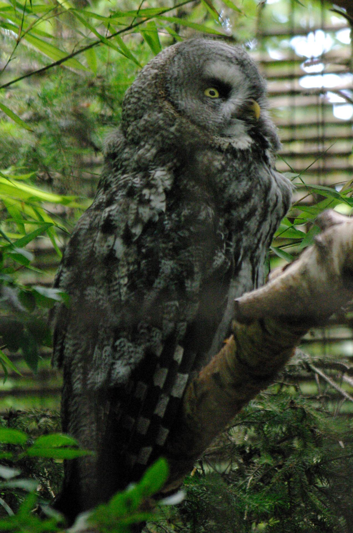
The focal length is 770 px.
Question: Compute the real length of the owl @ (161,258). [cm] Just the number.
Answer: 61.9

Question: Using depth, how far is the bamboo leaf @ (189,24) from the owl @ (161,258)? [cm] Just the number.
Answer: 33.0

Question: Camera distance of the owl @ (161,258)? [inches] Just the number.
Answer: 37.1

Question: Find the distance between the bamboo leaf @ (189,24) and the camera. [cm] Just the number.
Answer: 103.3

